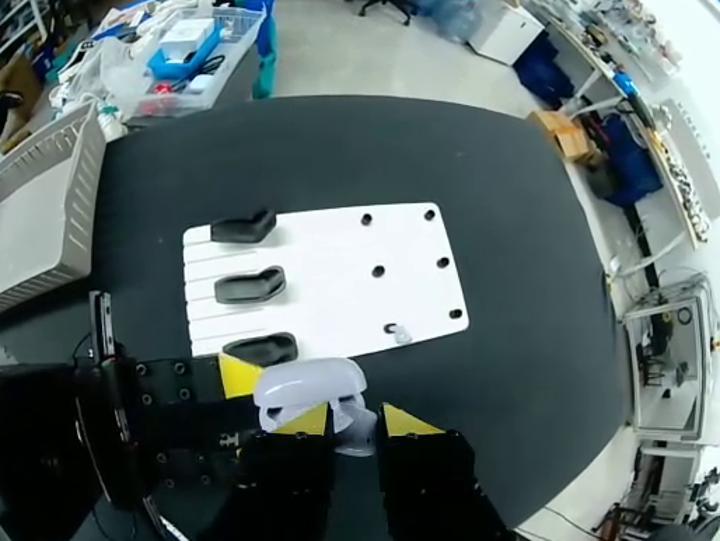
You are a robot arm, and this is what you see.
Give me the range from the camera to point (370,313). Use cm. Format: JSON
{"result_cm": 30.1}
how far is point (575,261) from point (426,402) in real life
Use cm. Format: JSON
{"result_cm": 37.0}
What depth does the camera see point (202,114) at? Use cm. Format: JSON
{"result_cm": 33.1}
